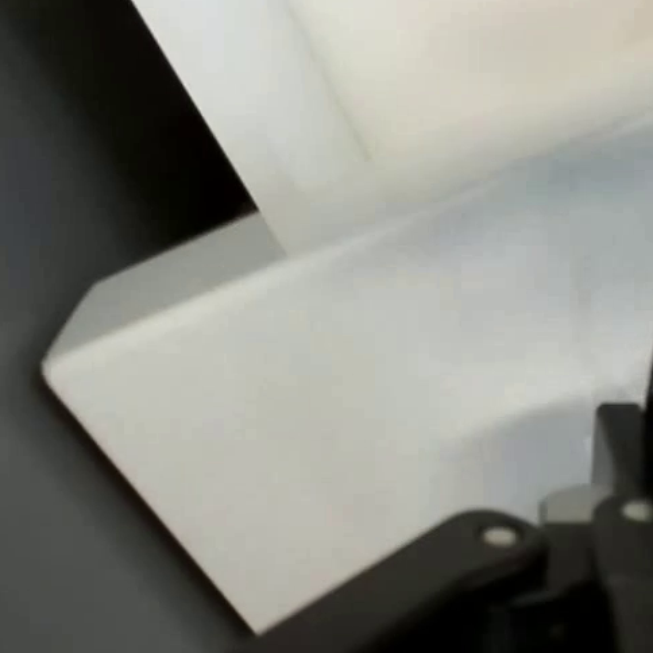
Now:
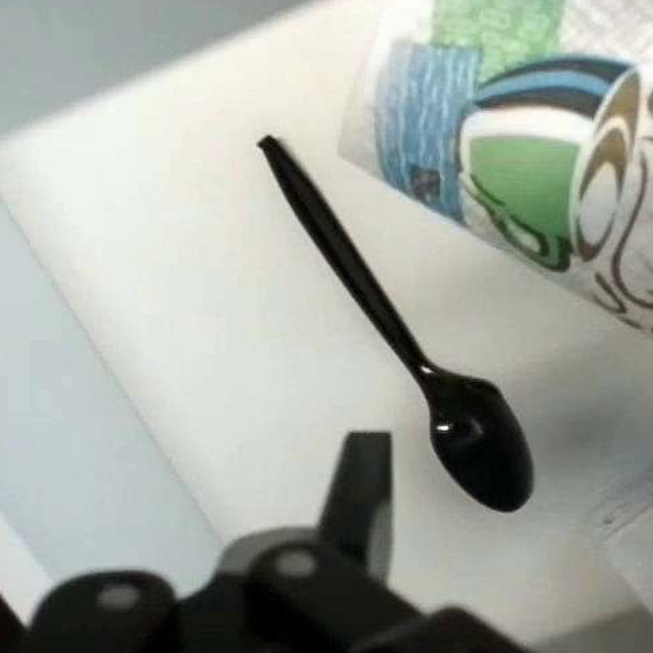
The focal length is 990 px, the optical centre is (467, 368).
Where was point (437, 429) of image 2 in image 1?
out of view
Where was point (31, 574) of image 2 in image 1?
out of view
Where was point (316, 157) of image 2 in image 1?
out of view
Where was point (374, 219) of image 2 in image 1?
out of view
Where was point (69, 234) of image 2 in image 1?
out of view
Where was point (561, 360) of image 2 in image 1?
out of view
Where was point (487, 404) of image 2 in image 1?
out of view
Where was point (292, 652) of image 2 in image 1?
on the gripper
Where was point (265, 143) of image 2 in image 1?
out of view
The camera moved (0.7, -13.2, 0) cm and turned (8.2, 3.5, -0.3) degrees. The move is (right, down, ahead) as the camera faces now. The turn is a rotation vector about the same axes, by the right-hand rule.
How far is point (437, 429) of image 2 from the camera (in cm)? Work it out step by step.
In image 1: out of view, so can't triangulate
Depth by eye ≈ 30.4 cm
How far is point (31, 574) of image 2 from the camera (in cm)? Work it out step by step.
In image 1: out of view, so can't triangulate
Depth by eye ≈ 24.0 cm
